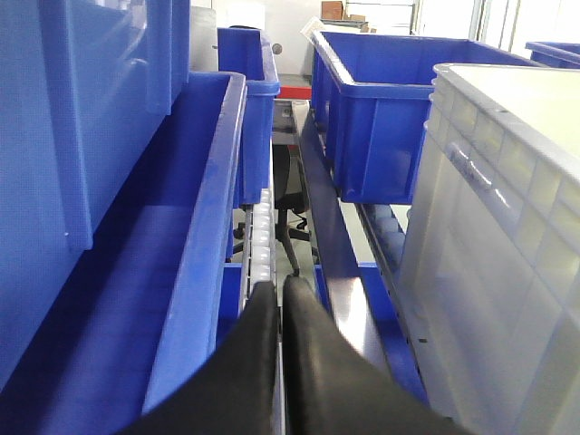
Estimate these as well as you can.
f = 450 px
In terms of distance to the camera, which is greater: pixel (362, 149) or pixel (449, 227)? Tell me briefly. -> When pixel (362, 149) and pixel (449, 227) are compared by camera distance, the farther is pixel (362, 149).
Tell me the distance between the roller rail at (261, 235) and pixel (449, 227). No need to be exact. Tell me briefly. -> Going straight from the roller rail at (261, 235) to pixel (449, 227) covers 25 centimeters.
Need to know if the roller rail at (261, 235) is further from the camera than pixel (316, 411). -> Yep.
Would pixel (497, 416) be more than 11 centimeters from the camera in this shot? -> Yep.
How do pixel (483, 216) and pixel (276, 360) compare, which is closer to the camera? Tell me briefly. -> Of pixel (483, 216) and pixel (276, 360), nearest the camera position is pixel (276, 360).
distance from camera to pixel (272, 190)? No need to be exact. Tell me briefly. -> Pixel (272, 190) appears at a camera distance of 64 centimeters.
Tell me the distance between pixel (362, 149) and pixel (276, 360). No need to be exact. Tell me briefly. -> Between pixel (362, 149) and pixel (276, 360), the distance is 50 centimeters.
